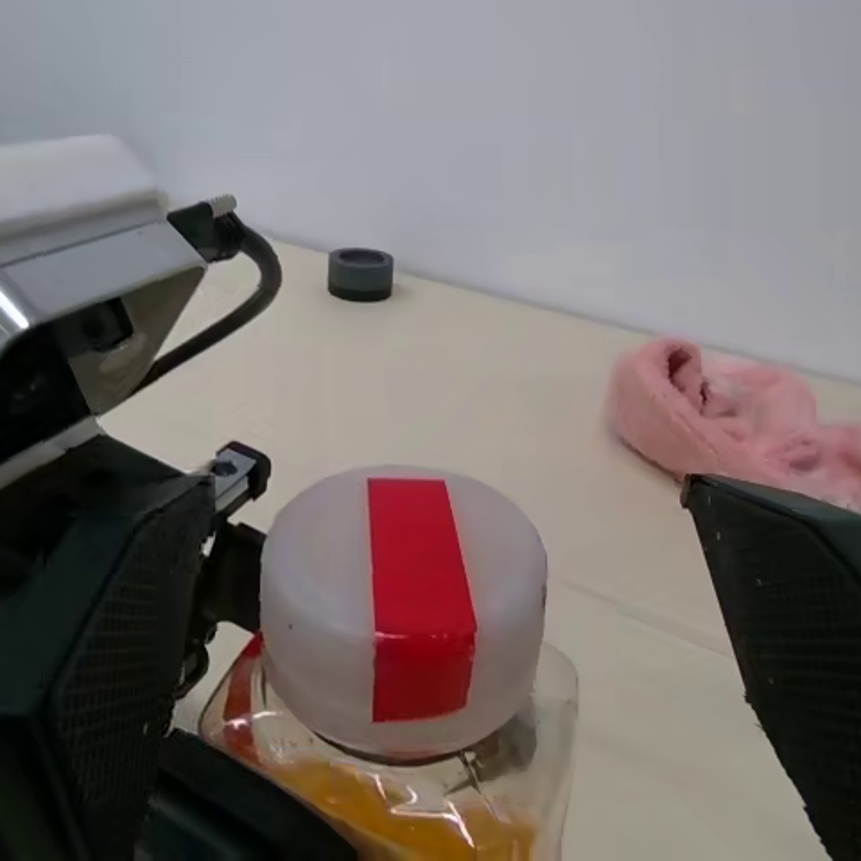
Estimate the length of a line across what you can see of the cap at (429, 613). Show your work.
Actual size: about 3.7 cm
Endpoints: (263, 603), (542, 621)
Apparent size = sqrt((542 - 263)^2 + (621 - 603)^2) = 280 px
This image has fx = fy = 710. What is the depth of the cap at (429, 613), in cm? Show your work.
Distance = focal length * actual size / apparent size = 710 * 3.7 / 280 = 9.4 cm
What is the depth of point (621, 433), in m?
0.459
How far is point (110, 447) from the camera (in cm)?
15.6
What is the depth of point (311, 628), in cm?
8.8
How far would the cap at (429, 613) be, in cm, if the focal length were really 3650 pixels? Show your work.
Distance = focal length * actual size / apparent size = 3650 * 3.7 / 280 = 48.2 cm
